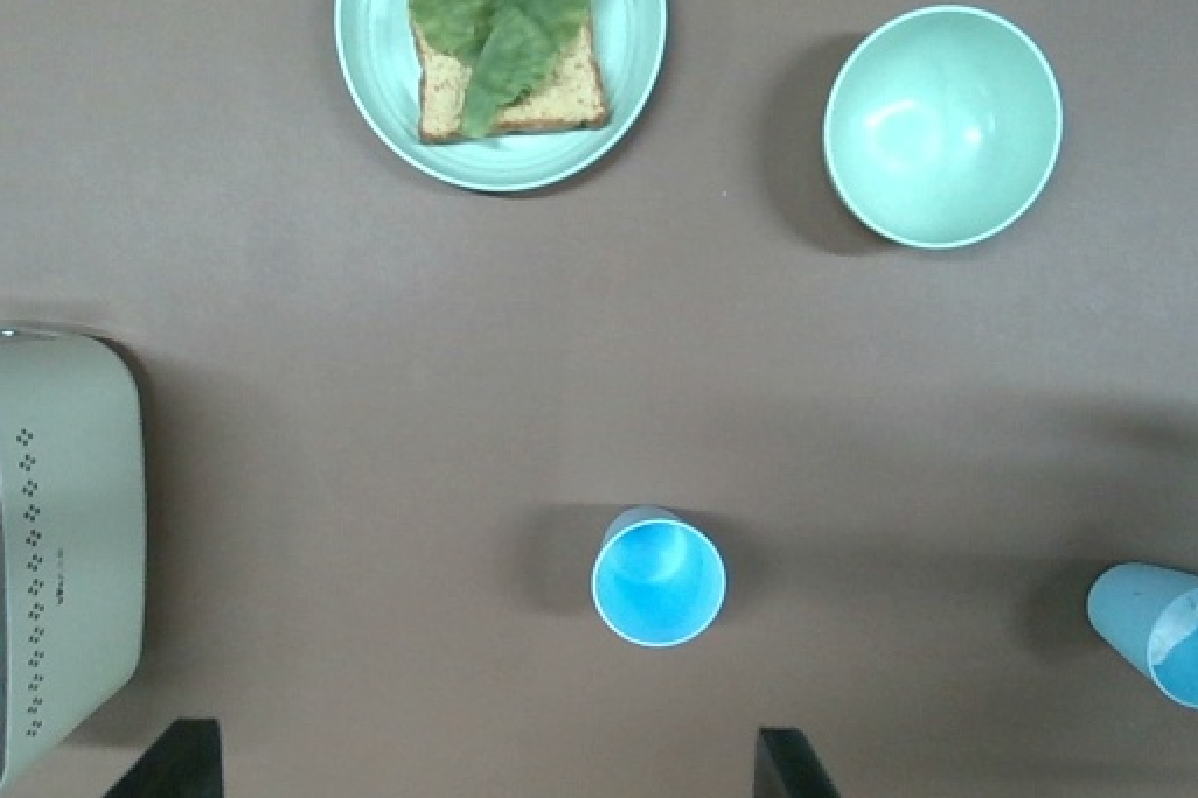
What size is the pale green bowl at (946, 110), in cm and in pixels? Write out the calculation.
Physical span ≈ 13.6 cm
Edge pixels: (943, 5), (943, 248)
Span in the image = 248 − 5 = 243 px
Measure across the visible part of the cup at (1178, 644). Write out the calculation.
Physical span ≈ 7.0 cm
Edge pixels: (1165, 693), (1197, 578)
Span in the image = √((1197 − 1165)² + (693 − 578)²) = 119 px
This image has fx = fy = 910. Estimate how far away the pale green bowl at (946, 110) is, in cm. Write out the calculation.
Distance from the camera = focal length × physical span / span in the image = 910 × 13.6 / 243 = 50.9 cm
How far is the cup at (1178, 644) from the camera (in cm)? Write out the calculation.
Distance from the camera = focal length × physical span / span in the image = 910 × 7.0 / 119 = 53.5 cm
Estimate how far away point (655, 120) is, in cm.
56.9
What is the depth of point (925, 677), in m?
0.62
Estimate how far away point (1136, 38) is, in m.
0.56
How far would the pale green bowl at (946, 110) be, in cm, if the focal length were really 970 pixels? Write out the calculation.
Distance from the camera = focal length × physical span / span in the image = 970 × 13.6 / 243 = 54.3 cm
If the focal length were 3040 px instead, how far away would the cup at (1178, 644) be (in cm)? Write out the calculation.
Distance from the camera = focal length × physical span / span in the image = 3040 × 7.0 / 119 = 178.8 cm
